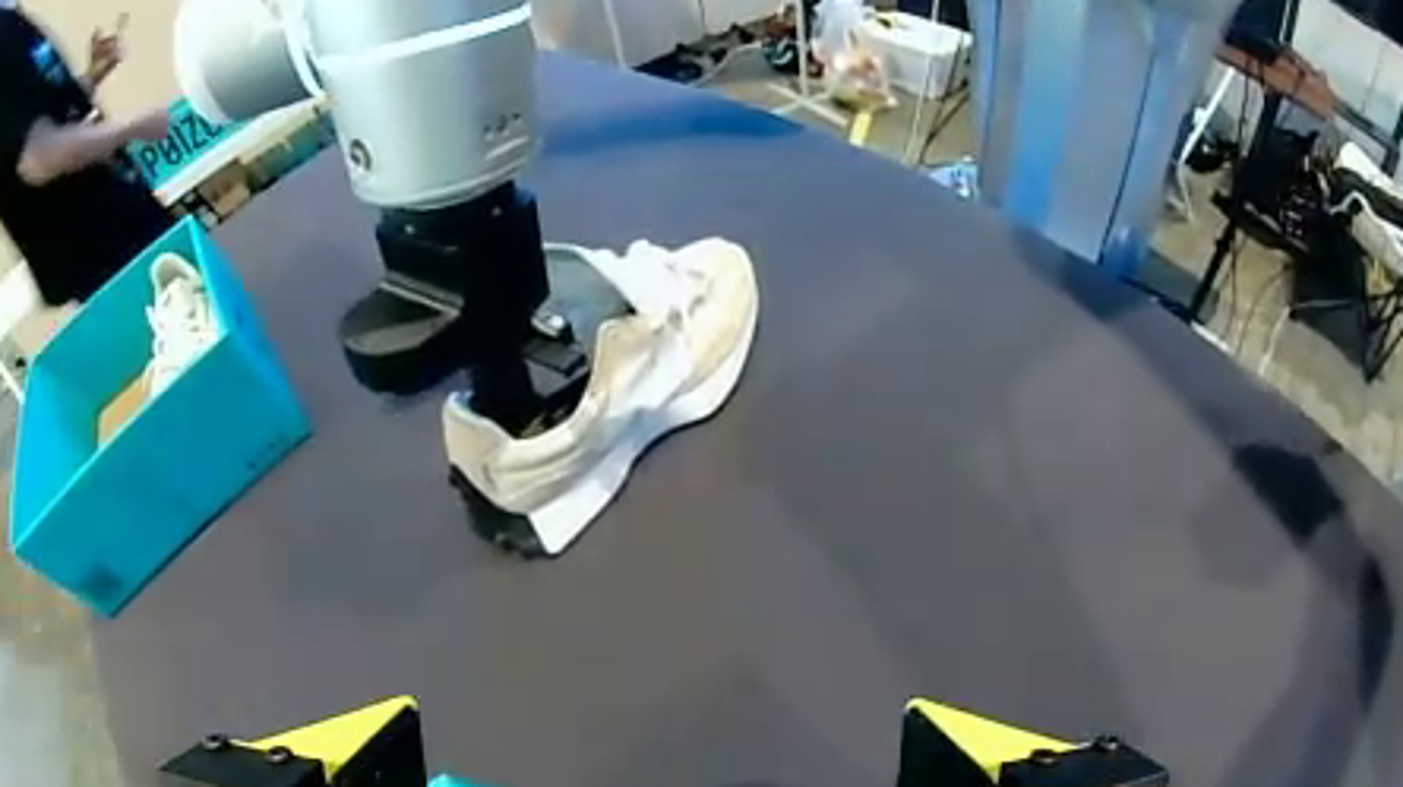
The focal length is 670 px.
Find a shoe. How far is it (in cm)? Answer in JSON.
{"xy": [668, 355], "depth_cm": 43.9}
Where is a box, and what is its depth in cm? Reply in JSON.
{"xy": [99, 513], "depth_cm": 42.6}
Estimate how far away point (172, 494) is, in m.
0.48
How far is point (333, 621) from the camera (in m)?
0.45
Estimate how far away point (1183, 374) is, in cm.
44.5
